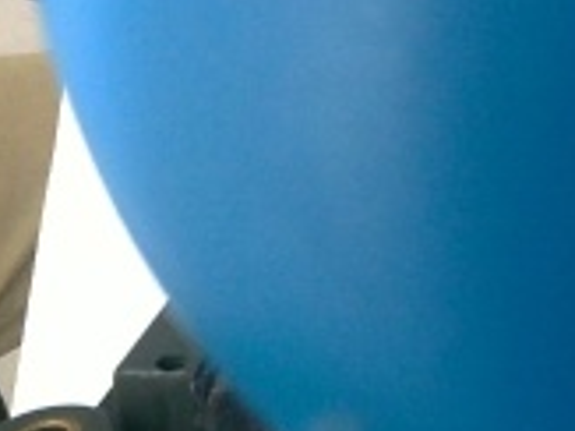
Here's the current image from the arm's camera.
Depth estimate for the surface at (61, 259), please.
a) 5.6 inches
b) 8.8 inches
b
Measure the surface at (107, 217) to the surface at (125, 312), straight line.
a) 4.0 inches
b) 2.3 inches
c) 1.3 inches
c
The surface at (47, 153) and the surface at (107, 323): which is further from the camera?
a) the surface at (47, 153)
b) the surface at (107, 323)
a
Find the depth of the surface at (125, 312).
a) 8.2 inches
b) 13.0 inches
a
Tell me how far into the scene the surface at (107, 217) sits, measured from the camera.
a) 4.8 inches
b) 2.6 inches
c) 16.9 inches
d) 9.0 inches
d
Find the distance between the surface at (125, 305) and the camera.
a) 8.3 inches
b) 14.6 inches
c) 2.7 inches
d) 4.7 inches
a
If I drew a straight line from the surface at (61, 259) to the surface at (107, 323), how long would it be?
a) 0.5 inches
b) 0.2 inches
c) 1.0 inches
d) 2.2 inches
c
